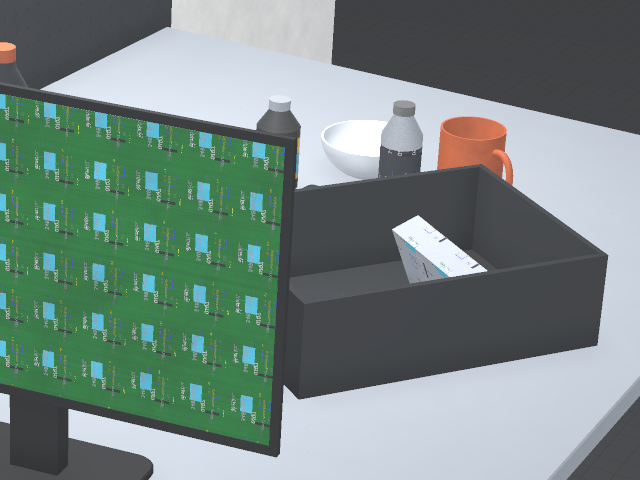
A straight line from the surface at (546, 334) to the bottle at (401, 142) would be 1.5 feet long.
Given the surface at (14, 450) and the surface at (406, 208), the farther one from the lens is the surface at (406, 208).
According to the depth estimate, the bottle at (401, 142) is 9.7 feet from the camera.
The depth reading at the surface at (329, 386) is 8.1 feet.
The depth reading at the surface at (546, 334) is 8.5 feet.
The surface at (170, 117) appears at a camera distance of 6.7 feet.
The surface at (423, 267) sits 8.7 feet from the camera.
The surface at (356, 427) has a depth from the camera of 7.9 feet.
